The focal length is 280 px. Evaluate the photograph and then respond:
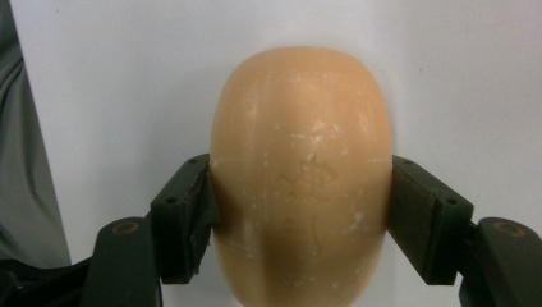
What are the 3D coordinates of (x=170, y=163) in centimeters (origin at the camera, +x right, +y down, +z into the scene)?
(-4.5, 0.4, 12.6)

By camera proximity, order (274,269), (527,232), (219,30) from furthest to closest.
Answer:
(219,30) → (274,269) → (527,232)

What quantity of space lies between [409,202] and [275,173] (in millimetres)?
40

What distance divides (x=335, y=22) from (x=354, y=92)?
0.151 feet

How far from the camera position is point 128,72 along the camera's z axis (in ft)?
0.380

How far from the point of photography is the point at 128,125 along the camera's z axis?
0.397 ft

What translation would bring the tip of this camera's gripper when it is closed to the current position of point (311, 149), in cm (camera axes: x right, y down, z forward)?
(0.2, -0.8, -3.6)

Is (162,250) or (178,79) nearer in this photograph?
(162,250)

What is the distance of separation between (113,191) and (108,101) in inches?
1.61

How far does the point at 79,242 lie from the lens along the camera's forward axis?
135 mm

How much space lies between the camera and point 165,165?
0.126 m

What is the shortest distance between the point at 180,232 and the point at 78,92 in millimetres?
91

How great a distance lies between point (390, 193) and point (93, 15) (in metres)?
0.132

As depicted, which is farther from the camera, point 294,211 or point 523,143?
point 523,143

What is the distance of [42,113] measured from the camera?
4.71 inches

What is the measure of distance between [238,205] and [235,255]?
1.7cm

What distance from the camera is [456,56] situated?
11.3 cm

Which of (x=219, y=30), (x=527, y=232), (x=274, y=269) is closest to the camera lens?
(x=527, y=232)

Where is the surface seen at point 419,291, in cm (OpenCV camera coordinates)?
(7.5, 6.9, 13.8)

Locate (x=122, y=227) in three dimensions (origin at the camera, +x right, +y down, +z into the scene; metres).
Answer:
(-0.035, 0.017, 0.065)

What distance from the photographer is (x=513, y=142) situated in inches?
4.67

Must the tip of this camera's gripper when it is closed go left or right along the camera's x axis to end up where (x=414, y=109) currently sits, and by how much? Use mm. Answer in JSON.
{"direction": "right", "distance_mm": 53}

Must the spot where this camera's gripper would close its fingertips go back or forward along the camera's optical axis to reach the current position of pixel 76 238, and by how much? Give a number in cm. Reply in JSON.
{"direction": "forward", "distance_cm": 2.2}

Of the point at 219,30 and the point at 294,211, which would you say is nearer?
the point at 294,211

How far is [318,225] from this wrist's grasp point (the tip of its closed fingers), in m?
0.036

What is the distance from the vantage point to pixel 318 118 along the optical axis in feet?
0.250

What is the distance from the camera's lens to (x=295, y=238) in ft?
0.262
